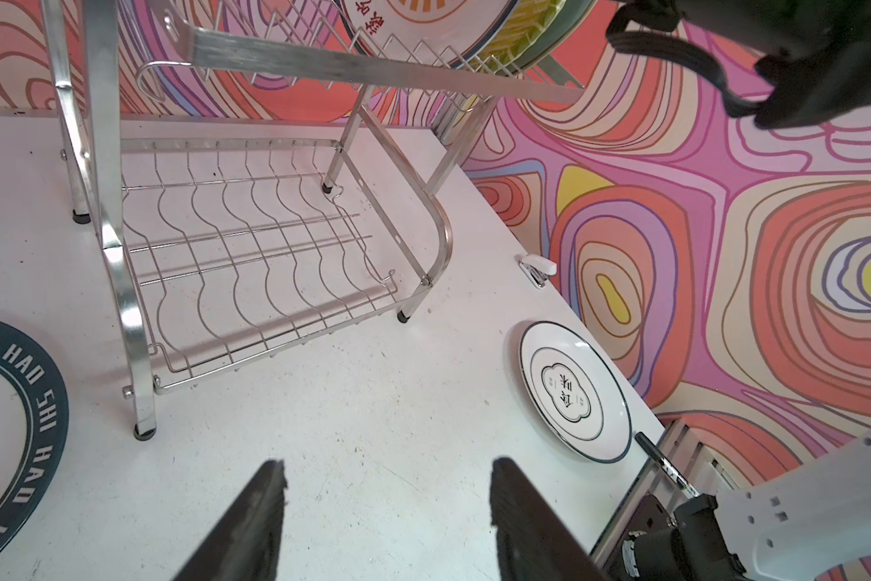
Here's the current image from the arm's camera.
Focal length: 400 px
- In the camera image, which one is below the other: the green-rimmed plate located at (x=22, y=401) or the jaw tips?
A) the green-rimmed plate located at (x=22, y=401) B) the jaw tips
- B
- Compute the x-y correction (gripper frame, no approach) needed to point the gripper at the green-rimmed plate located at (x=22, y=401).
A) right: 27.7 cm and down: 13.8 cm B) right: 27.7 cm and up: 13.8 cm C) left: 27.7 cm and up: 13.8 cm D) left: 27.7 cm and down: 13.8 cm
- D
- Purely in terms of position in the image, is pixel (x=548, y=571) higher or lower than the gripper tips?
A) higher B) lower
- B
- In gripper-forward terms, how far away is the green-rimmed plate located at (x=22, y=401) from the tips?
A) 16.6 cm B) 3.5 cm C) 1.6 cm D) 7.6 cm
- A
